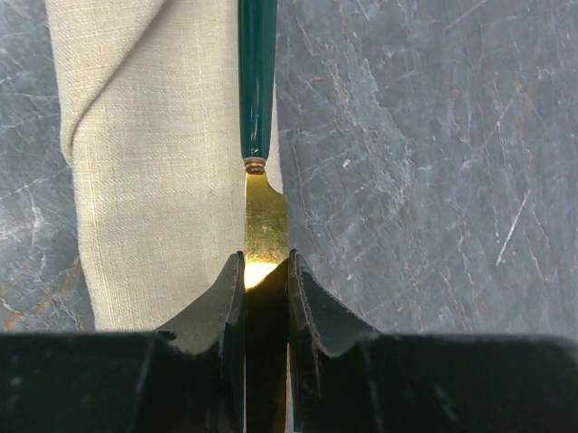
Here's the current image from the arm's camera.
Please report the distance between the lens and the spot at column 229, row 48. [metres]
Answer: 0.17 m.
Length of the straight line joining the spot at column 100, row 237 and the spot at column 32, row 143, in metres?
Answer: Around 0.05 m.
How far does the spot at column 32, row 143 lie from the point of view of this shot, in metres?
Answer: Estimated at 0.15 m.
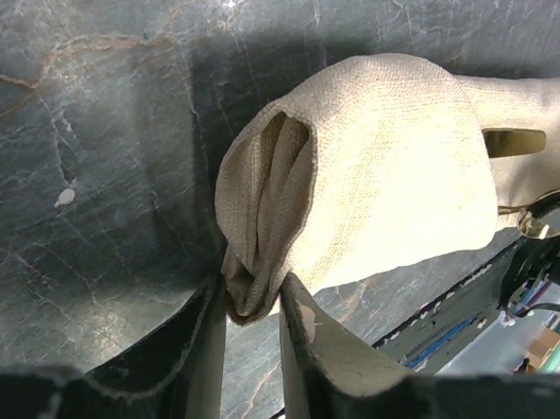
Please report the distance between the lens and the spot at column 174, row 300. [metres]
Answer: 0.14 m.
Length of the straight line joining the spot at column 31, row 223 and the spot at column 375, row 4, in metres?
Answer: Around 0.11 m.
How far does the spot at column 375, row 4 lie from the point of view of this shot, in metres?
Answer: Estimated at 0.14 m.
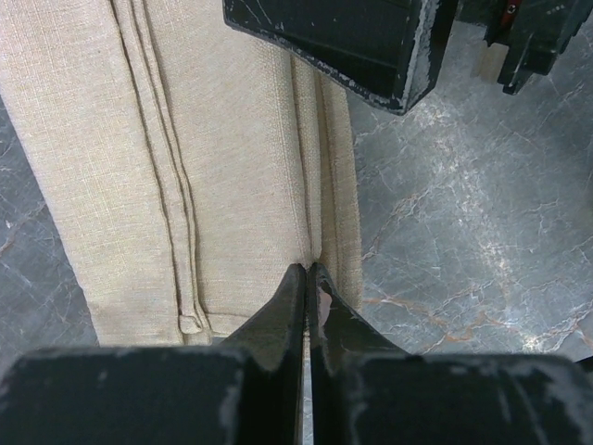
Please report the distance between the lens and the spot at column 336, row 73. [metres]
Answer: 0.11 m.
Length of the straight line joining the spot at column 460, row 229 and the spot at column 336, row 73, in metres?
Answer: Around 0.13 m.
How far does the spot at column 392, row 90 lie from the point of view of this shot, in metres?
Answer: Estimated at 0.09 m.
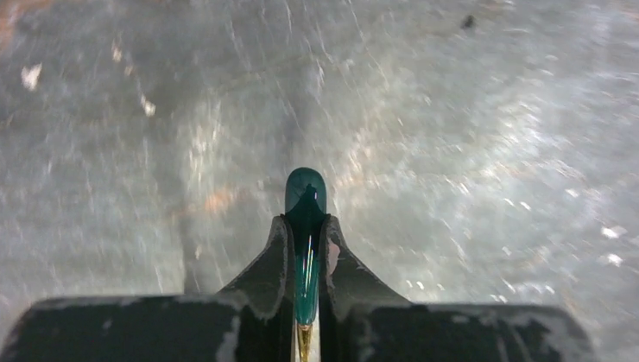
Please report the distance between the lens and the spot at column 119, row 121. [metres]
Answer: 0.17 m.
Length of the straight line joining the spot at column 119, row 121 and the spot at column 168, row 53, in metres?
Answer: Around 0.04 m.
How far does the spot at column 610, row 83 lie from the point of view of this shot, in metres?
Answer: Estimated at 0.18 m.
